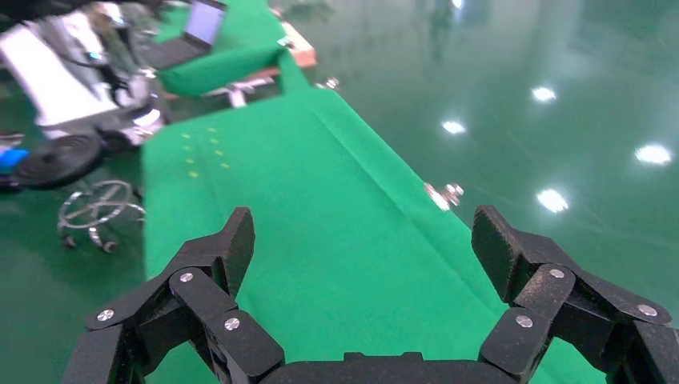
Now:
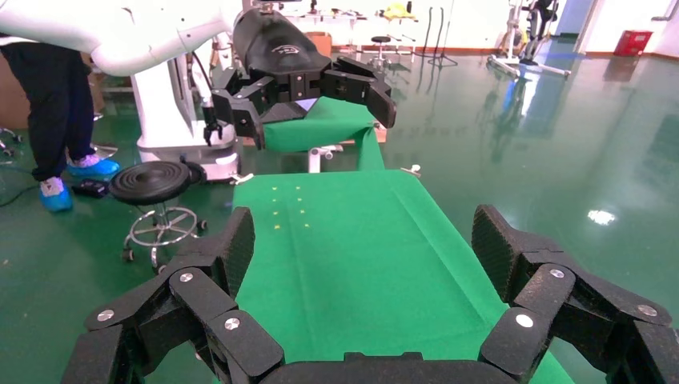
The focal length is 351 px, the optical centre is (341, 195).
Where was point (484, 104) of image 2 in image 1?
[416, 1]
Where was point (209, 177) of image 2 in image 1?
[134, 141]
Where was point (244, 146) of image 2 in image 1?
[167, 100]
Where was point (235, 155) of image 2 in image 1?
[156, 112]
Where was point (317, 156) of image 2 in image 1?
[237, 92]
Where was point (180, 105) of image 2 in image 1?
[72, 69]
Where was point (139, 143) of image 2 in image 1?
[39, 122]
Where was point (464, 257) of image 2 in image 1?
[387, 161]
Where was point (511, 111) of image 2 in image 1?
[444, 4]
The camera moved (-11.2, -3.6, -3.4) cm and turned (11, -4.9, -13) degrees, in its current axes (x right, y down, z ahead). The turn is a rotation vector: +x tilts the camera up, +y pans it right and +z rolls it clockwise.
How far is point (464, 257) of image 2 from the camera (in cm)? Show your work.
In image 1: (387, 161)
Lens distortion: small
Corrected for the turn = (387, 161) rotated by (-11, 4.9, 13) degrees = (417, 243)
Shift in x = 417 - 464 = -47 px
Pixels from centre = 417 - 341 = 76 px
Depth = (focal length * move right - pixels from centre * move ahead) / shift = (351 * (-11.2) - 76 * (-3.4)) / (-47) = (-3931.2 - (-258.4)) / (-47) = -3672.8 / (-47) = 78.1 cm
